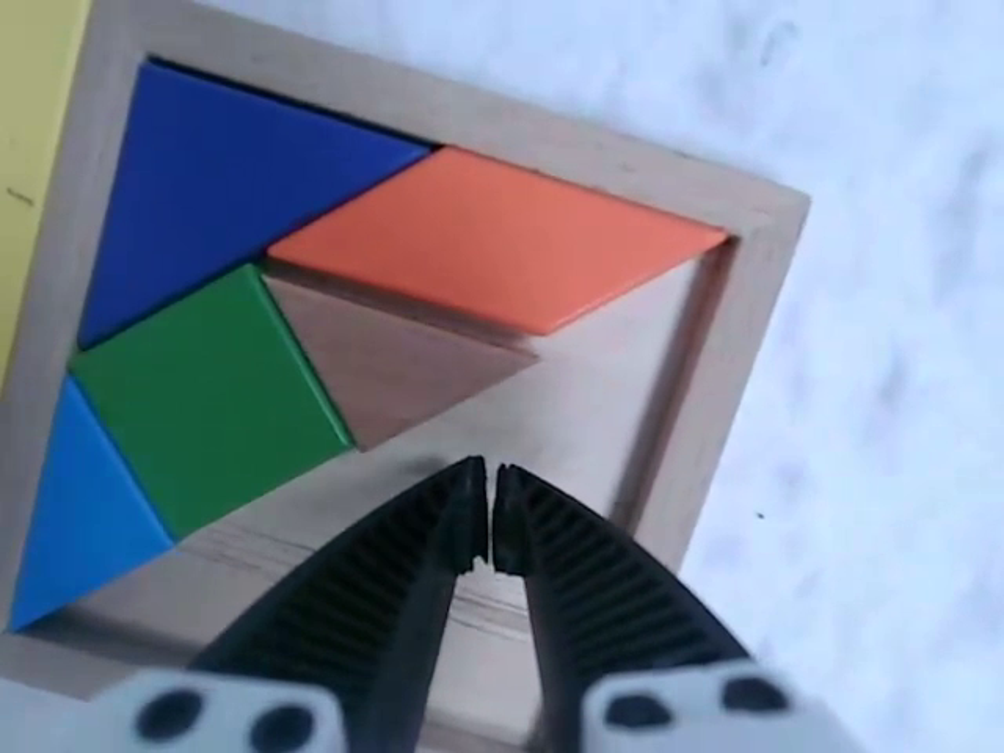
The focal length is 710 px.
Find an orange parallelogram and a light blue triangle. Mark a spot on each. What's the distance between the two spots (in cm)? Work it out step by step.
Orange parallelogram: at (494, 236), depth: about 11.8 cm
Light blue triangle: at (79, 502), depth: about 12.2 cm
Offset in the image plane: about 8.5 cm
Depth offset = 12.2 - 11.8 = 0.4 cm
Straight-line distance = sqrt(offset in the image plane^2 + depth offset^2) = sqrt(8.5^2 + 0.4^2) = 8.5 cm
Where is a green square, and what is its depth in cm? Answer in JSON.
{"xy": [212, 394], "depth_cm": 12.0}
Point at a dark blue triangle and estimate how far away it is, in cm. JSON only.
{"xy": [212, 165], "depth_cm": 11.6}
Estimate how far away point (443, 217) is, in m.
0.12
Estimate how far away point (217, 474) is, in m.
0.12
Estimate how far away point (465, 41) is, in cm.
12.3
